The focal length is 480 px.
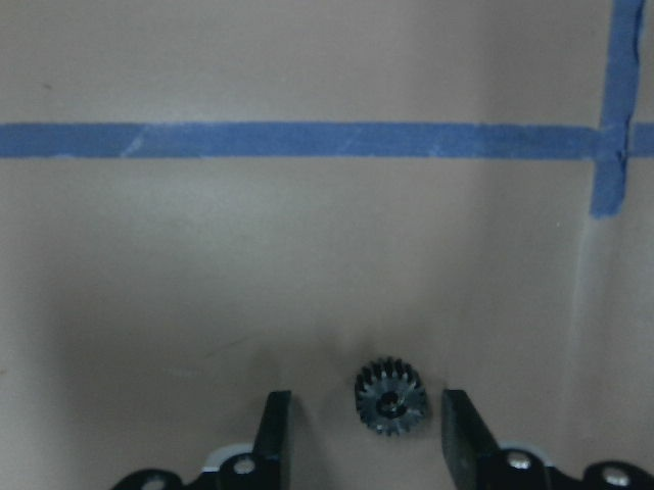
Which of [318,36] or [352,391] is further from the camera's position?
[352,391]

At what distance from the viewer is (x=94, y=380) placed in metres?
0.167

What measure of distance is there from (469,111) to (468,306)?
0.064 m

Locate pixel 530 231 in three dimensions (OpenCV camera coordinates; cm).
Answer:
(6.4, -0.5, 15.6)

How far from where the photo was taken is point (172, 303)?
16.2 centimetres

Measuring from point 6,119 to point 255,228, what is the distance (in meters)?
0.085

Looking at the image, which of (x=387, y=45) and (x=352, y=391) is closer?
(x=387, y=45)

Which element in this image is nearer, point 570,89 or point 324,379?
point 570,89

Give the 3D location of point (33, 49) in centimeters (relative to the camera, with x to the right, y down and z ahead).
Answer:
(-9.2, -6.0, 14.4)

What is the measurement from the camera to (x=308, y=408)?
172mm

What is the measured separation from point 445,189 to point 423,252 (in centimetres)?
2.2

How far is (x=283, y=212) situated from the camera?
155 mm

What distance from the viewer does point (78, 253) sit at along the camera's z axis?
158 millimetres

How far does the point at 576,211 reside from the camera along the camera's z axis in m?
0.155

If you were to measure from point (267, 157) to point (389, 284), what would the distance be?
0.058m

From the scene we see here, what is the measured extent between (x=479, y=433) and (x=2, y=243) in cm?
16.0

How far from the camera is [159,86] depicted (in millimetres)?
147

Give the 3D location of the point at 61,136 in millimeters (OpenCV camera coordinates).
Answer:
(-86, -35, 150)

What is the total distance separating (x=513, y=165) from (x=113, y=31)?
0.424 feet

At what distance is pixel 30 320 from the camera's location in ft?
0.535

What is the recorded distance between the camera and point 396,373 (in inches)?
6.48
